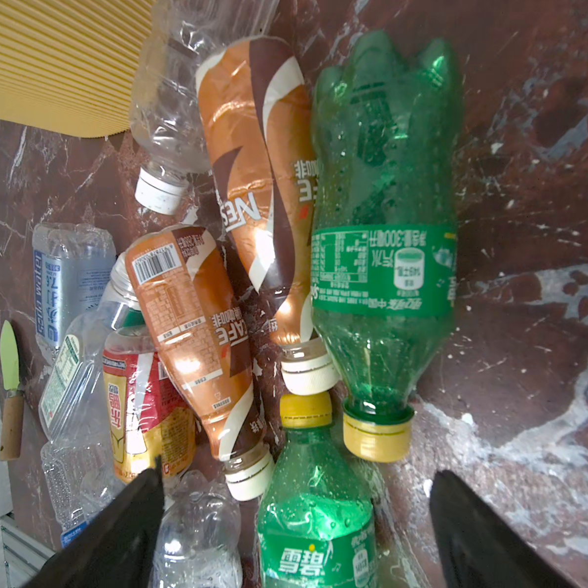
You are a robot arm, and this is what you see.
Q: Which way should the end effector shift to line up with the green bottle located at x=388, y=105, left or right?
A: Right.
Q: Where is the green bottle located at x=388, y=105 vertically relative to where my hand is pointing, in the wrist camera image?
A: 3.6 in up.
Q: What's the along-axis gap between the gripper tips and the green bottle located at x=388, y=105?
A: 3.1 in.
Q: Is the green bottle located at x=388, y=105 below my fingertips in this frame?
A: No.
